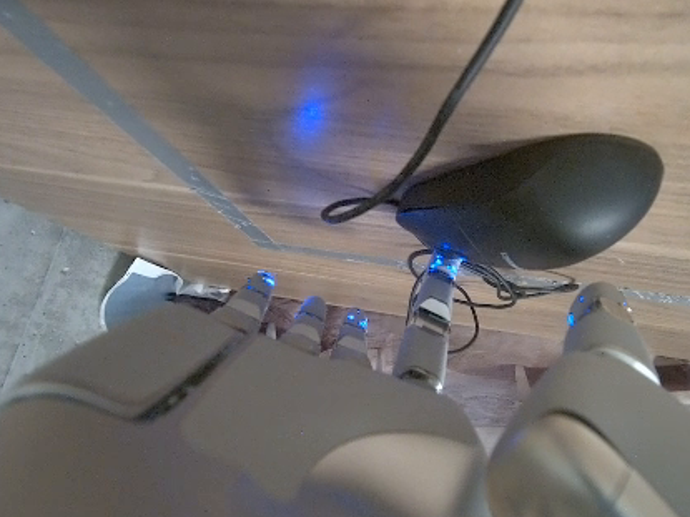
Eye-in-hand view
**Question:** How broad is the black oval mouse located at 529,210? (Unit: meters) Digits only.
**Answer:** 0.048

